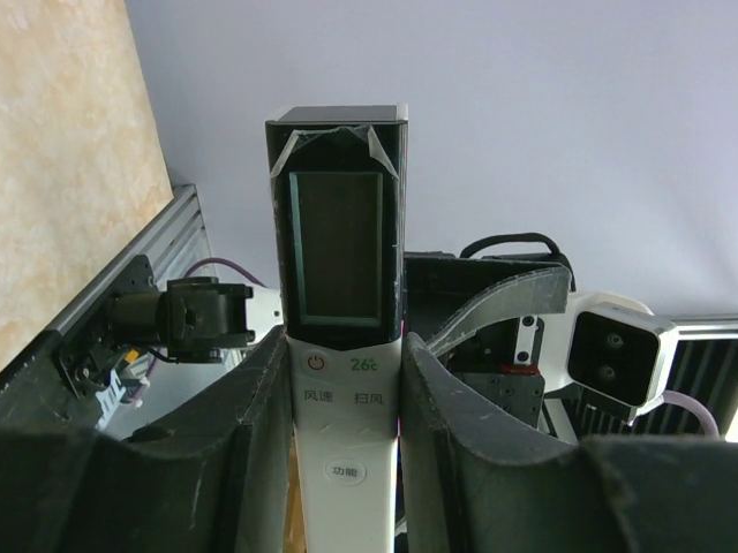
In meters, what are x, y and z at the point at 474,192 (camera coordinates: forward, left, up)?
(0.784, -0.163, 0.130)

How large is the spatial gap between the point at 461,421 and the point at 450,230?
0.750 metres

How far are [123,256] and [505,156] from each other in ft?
1.795

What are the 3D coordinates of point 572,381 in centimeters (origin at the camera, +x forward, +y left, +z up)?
(27.8, -11.1, -5.8)

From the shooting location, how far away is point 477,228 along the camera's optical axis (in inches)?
32.09

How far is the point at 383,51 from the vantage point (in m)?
0.679

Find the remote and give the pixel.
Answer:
[343, 380]

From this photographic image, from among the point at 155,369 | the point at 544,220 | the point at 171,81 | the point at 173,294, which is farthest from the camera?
the point at 544,220

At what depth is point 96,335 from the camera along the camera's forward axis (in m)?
0.491

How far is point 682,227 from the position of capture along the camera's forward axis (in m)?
0.811

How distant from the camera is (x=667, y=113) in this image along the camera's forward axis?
0.721 meters

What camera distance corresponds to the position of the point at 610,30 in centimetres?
66.9

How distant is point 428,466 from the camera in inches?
3.63

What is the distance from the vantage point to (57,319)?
1.467 feet

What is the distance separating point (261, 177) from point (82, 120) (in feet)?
1.002

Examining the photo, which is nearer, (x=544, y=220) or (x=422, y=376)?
(x=422, y=376)

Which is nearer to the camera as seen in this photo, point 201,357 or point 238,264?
point 201,357

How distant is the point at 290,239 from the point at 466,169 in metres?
0.691
